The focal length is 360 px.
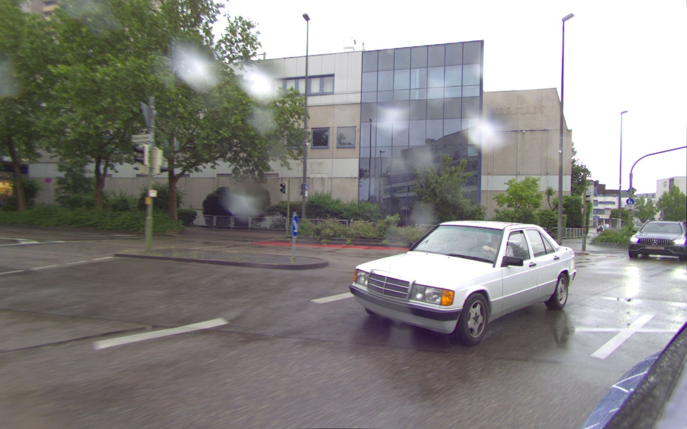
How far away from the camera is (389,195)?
30066 mm

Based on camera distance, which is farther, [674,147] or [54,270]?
[674,147]

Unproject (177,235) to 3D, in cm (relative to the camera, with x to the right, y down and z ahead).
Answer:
(-909, 133, 2000)

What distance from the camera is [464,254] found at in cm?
487

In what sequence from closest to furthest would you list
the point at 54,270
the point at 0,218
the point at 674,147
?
the point at 54,270 < the point at 674,147 < the point at 0,218

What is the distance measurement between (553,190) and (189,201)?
34.6 m

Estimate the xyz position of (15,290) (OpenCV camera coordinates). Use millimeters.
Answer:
(-5535, 1327, 6080)

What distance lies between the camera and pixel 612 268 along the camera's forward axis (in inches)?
415

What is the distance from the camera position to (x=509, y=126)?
38951 mm

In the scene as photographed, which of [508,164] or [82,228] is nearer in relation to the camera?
[82,228]

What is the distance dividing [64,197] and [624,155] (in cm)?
5521

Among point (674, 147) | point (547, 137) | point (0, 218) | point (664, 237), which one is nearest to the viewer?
point (664, 237)

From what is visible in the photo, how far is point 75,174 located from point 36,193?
1217 cm

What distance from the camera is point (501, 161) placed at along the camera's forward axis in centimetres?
3900

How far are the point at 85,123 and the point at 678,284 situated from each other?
23.5 m

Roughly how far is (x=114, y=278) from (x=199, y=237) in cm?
1282

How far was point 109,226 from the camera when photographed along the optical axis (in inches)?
850

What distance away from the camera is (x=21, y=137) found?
30.4m

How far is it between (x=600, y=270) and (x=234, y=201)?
2293 cm

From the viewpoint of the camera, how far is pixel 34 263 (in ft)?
28.5

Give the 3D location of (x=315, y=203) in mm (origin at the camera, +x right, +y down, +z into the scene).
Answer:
(-1624, -451, 25082)

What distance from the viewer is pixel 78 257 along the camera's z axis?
9.66 meters
